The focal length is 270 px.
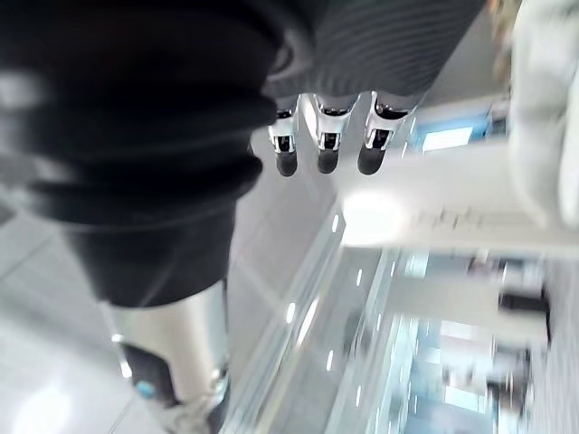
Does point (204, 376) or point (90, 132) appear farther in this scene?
point (204, 376)

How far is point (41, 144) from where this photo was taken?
41 mm

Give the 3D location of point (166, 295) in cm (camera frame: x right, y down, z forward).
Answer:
(-2.5, 1.5, 6.0)

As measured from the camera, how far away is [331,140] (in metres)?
0.163

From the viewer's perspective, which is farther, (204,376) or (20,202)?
(204,376)

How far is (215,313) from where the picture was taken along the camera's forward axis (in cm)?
7.1

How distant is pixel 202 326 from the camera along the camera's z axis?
0.068 meters

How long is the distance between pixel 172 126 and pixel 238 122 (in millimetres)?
12

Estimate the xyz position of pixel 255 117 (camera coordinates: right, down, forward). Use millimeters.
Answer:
(-5, -21, 54)

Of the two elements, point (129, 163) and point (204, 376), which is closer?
point (129, 163)

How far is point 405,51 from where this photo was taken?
6.0 cm

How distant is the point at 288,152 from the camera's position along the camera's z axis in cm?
17.3

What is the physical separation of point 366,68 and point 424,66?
0.015 metres

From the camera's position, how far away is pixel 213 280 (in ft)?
0.217

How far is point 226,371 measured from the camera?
0.083m

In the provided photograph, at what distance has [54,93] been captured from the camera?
0.039 metres

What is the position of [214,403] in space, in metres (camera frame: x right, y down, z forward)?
(-0.019, 0.052, 0.080)

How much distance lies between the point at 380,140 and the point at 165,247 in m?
0.126

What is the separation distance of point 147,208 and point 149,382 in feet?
0.159
